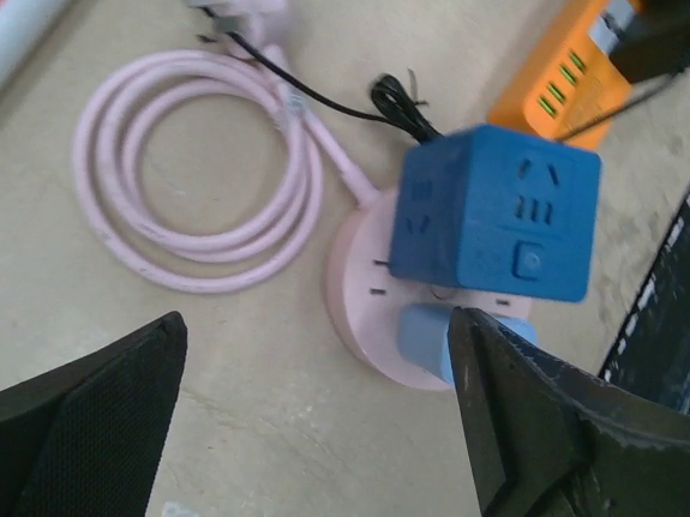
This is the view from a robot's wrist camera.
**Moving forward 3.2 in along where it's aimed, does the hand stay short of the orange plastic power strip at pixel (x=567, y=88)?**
yes

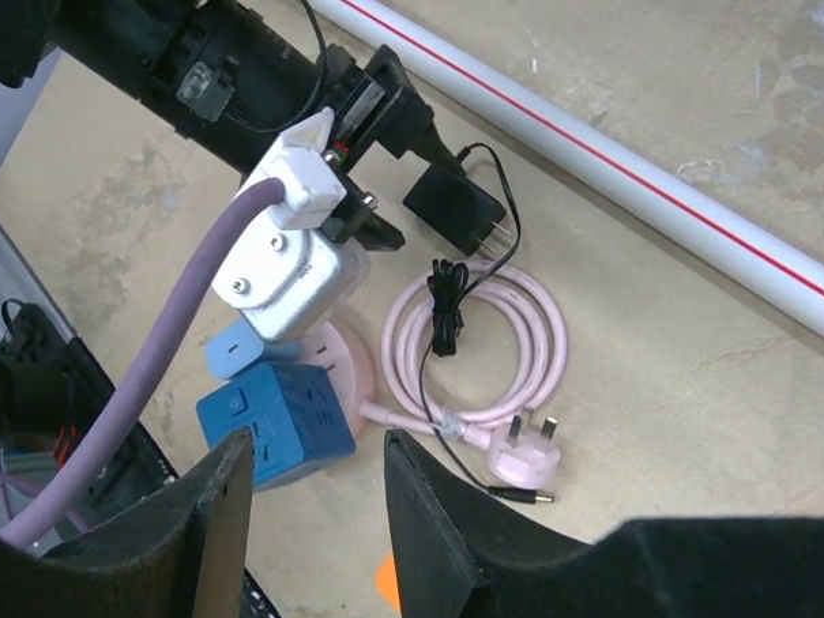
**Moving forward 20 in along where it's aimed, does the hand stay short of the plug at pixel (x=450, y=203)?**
no

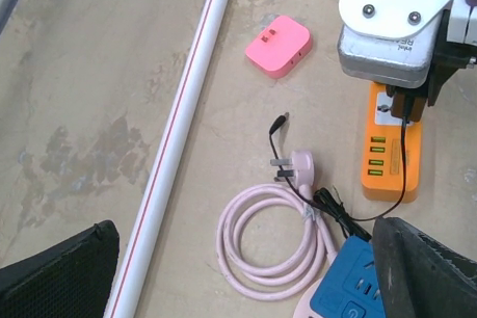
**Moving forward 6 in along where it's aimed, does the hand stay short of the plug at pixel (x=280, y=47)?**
yes

